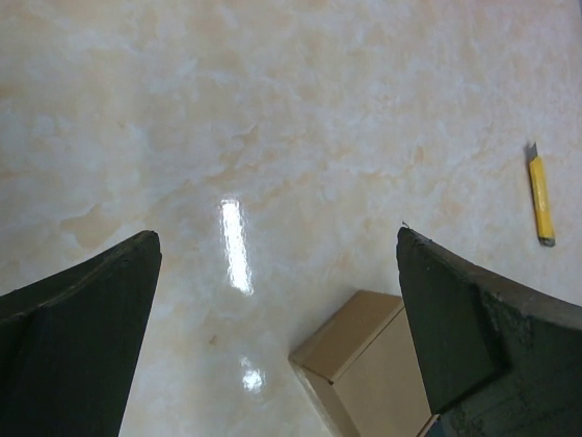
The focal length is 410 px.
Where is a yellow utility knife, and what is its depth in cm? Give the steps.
Location: (536, 171)
Edge pixels: (532, 145), (548, 246)
Apparent span = sqrt((548 - 532)**2 + (246 - 145)**2) = 102 px
Real span ~ 14.4 cm
Depth = focal length * real span / apparent span = 410 * 14.4 / 102 = 57.9 cm
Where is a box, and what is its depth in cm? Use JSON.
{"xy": [359, 363], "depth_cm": 32.6}
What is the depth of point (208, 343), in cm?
33.1
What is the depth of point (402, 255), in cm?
13.9
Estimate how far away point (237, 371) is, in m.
0.342
